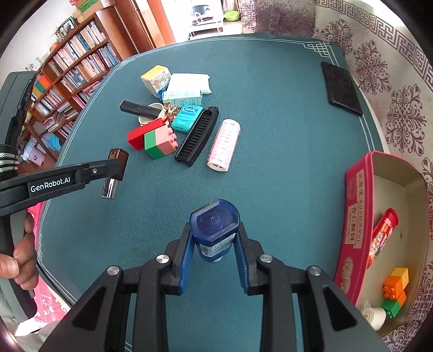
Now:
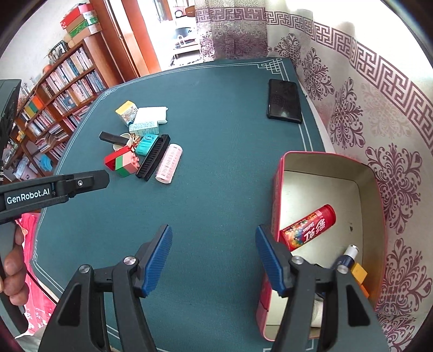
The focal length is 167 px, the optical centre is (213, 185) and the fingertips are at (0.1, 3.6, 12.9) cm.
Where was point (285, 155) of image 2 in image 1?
[371, 155]
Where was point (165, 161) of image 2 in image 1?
[221, 142]
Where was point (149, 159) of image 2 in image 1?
[194, 137]
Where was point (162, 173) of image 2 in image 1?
[218, 158]
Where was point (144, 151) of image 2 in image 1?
[185, 127]
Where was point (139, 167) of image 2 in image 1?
[179, 147]
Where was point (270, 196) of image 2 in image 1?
[343, 196]
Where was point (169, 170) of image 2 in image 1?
[227, 154]
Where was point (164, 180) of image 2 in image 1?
[221, 167]
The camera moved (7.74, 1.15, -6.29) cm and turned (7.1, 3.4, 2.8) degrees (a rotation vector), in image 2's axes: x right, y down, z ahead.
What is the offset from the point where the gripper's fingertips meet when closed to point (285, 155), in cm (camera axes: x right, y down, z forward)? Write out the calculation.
Same point in image 1: (371, 155)
Lens distortion: too large to triangulate
Depth by eye ≈ 20.1 cm
Right of the camera ≈ 9.4 cm
Down from the camera ≈ -3.9 cm
From the fingertips = (right, down, depth) − fingertips = (9.4, -3.9, 20.1) − (0.1, 3.6, 12.9) = (9.3, -7.5, 7.2) cm
Between the fingers? no
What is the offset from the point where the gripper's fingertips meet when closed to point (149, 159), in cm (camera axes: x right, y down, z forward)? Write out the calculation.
Same point in image 1: (194, 137)
Lens distortion: too large to triangulate
Depth by eye ≈ 29.5 cm
Right of the camera ≈ -12.1 cm
Down from the camera ≈ -4.9 cm
From the fingertips = (right, down, depth) − fingertips = (-12.1, -4.9, 29.5) − (0.1, 3.6, 12.9) = (-12.2, -8.5, 16.6) cm
Between the fingers? no
